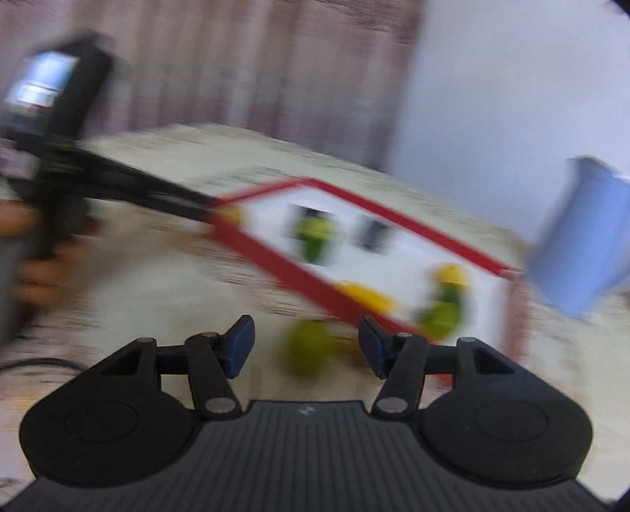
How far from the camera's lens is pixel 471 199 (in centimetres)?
108.4

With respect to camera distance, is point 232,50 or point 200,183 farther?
point 232,50

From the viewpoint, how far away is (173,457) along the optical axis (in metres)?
0.039

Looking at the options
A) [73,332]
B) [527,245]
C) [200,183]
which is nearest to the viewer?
[73,332]

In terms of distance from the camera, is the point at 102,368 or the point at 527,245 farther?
the point at 527,245

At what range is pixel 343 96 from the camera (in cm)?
115.0

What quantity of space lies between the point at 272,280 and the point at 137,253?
0.447 ft

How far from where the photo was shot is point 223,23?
0.778 m

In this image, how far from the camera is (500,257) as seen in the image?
16.62 inches

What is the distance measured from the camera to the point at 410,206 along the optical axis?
0.519 metres

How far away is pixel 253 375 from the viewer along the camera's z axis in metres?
0.177

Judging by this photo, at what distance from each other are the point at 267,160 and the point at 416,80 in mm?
1019

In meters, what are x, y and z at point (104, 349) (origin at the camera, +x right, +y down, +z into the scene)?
(-0.136, 0.068, 0.156)

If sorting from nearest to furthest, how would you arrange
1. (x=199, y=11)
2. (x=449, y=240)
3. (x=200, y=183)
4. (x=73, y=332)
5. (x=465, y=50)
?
1. (x=73, y=332)
2. (x=449, y=240)
3. (x=200, y=183)
4. (x=199, y=11)
5. (x=465, y=50)

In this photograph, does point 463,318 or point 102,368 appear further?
point 463,318

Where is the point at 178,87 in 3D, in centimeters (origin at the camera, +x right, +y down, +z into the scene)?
(-41.2, -52.7, 78.7)

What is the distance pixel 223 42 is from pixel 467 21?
40.77 inches

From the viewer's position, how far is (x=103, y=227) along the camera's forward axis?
0.274 metres

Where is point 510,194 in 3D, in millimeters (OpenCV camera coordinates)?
(807, -215, 942)

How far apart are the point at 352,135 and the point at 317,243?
1142mm

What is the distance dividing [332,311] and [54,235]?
215 mm

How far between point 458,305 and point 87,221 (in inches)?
12.03

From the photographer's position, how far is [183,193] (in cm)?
18.9
